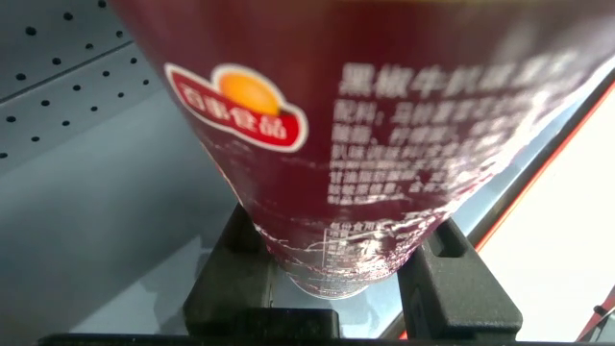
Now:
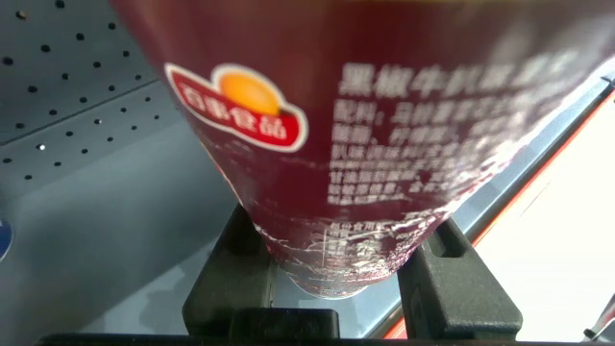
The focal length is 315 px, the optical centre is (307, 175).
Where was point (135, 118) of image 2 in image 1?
[121, 83]
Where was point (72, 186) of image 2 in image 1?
[53, 164]
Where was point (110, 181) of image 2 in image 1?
[95, 157]
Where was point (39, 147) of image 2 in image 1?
[12, 120]
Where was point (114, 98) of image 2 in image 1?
[94, 59]
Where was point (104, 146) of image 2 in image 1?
[87, 117]
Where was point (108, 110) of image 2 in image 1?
[87, 73]
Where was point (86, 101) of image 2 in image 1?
[60, 63]
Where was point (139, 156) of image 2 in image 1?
[128, 128]
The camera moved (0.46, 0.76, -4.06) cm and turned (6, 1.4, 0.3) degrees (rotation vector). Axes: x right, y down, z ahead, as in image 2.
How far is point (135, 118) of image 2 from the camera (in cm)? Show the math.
Same point in image 1: (121, 83)
Lens distortion: small
Corrected for the turn = (121, 83) rotated by (-6, -1.4, -0.3) degrees = (115, 118)
Shift in x = 115 - 135 = -20 px
Pixels from centre = 115 - 307 = -192 px
Depth = (focal length · move right - pixels from centre · move ahead) / shift = (315 · 0.46 - (-192) · (-4.06)) / (-20) = (144.9 - 779.52) / (-20) = -634.62 / (-20) = 31.7 cm
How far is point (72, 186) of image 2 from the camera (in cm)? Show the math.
Same point in image 1: (53, 164)
Lens distortion: small
Corrected for the turn = (53, 164) rotated by (-6, -1.4, -0.3) degrees = (40, 199)
Shift in x = 40 - 72 = -32 px
Pixels from centre = 40 - 307 = -267 px
Depth = (focal length · move right - pixels from centre · move ahead) / shift = (315 · 0.46 - (-267) · (-4.06)) / (-32) = (144.9 - 1084.02) / (-32) = -939.12 / (-32) = 29.3 cm
